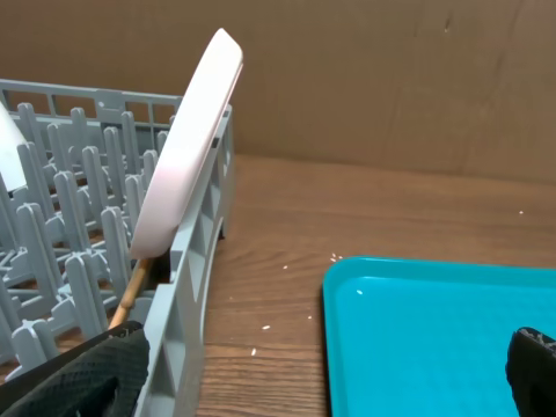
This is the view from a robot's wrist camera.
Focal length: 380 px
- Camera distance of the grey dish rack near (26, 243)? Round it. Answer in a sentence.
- The range from the camera to the grey dish rack is 27 centimetres.
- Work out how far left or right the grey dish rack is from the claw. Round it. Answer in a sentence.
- The horizontal offset in the image from the tool tip to the grey dish rack is 22 centimetres left.
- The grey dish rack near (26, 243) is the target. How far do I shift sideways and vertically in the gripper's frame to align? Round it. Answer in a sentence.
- The alignment correction needed for the grey dish rack near (26, 243) in the end effector's frame is 22 centimetres left and 7 centimetres down.
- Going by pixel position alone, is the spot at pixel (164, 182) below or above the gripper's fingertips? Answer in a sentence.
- In the image, the spot at pixel (164, 182) is above the gripper's fingertips.
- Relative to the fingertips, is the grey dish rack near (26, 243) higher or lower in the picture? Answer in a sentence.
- The grey dish rack near (26, 243) is higher in the picture.
